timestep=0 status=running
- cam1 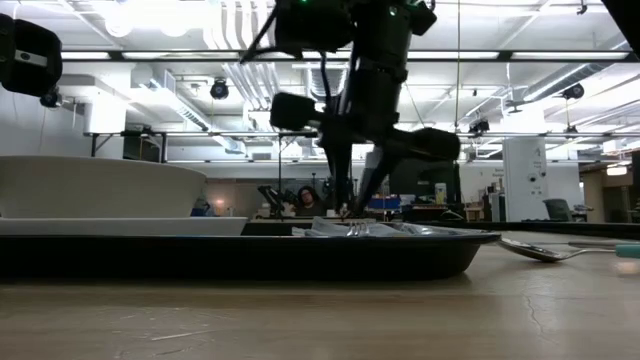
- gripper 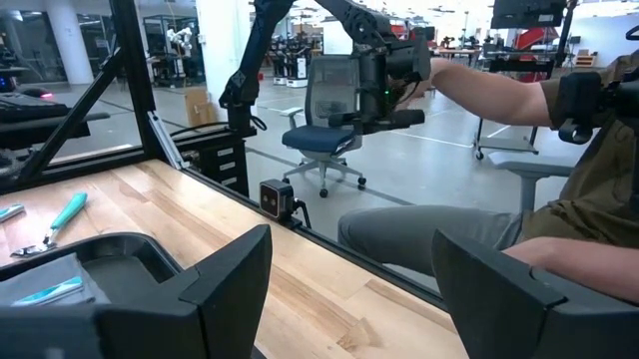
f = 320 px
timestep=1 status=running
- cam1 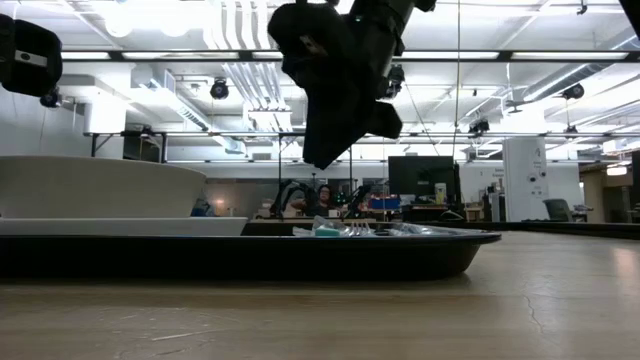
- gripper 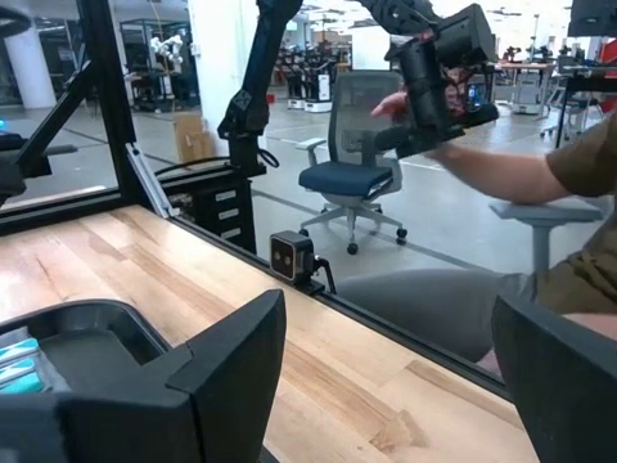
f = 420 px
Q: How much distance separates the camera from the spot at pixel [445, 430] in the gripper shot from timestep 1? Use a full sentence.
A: From the lens, the spot at pixel [445, 430] in the gripper shot from timestep 1 is about 27.6 cm away.
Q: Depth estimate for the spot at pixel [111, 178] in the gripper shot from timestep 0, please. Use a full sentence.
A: Along the camera's viewing axis, the spot at pixel [111, 178] in the gripper shot from timestep 0 is 63.7 cm out.
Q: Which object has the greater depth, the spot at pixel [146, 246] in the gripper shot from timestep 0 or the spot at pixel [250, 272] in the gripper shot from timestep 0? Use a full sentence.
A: In terms of distance to the camera, between the spot at pixel [146, 246] in the gripper shot from timestep 0 and the spot at pixel [250, 272] in the gripper shot from timestep 0 the larger belongs to the spot at pixel [146, 246] in the gripper shot from timestep 0.
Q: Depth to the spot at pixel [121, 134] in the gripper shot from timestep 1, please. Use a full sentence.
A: The spot at pixel [121, 134] in the gripper shot from timestep 1 is at a depth of 74.5 cm.
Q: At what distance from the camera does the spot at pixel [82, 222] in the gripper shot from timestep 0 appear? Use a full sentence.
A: The scene depth at the spot at pixel [82, 222] in the gripper shot from timestep 0 is 47.5 cm.
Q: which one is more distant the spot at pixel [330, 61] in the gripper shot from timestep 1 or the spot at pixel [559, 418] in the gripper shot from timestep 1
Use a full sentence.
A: Ranking the spot at pixel [330, 61] in the gripper shot from timestep 1 and the spot at pixel [559, 418] in the gripper shot from timestep 1 by depth, the farther comes out as the spot at pixel [330, 61] in the gripper shot from timestep 1.
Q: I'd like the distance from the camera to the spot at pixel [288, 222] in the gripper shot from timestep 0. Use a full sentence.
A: The spot at pixel [288, 222] in the gripper shot from timestep 0 is at a depth of 46.7 cm.
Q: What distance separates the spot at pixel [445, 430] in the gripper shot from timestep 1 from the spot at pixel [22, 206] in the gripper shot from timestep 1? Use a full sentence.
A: The Euclidean distance from the spot at pixel [445, 430] in the gripper shot from timestep 1 to the spot at pixel [22, 206] in the gripper shot from timestep 1 measures 72.7 cm.
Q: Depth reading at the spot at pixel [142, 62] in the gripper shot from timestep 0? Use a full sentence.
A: Measured from the camera, the spot at pixel [142, 62] in the gripper shot from timestep 0 is 68.3 cm away.
